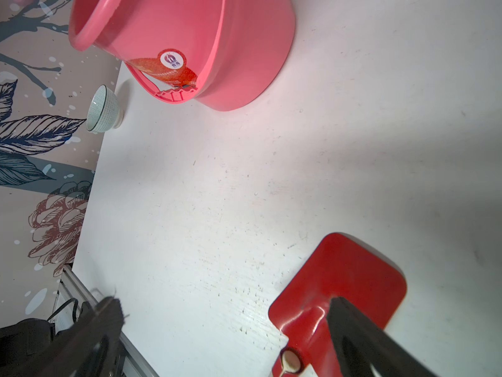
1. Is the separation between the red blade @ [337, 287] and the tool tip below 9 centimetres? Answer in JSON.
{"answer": false}
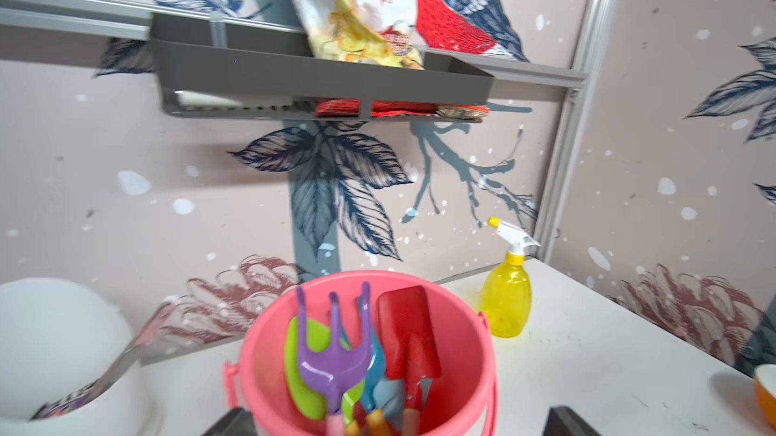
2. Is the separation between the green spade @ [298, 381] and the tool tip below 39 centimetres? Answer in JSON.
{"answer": true}
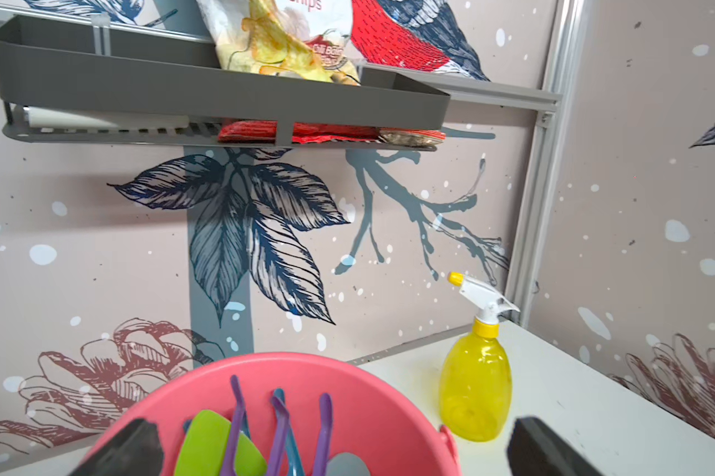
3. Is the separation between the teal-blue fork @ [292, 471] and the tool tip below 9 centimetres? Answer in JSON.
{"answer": false}
